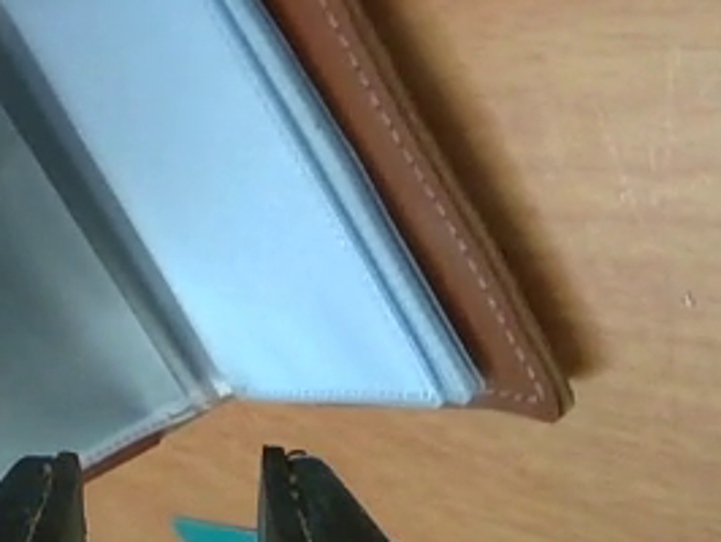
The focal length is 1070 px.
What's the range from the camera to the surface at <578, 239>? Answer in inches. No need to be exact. 6 in.
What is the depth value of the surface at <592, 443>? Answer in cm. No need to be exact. 17 cm.
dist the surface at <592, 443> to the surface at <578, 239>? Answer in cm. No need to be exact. 4 cm.
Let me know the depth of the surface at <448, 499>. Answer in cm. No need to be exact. 20 cm.
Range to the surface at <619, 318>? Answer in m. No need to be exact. 0.15 m.
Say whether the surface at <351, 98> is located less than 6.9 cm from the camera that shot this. Nope.
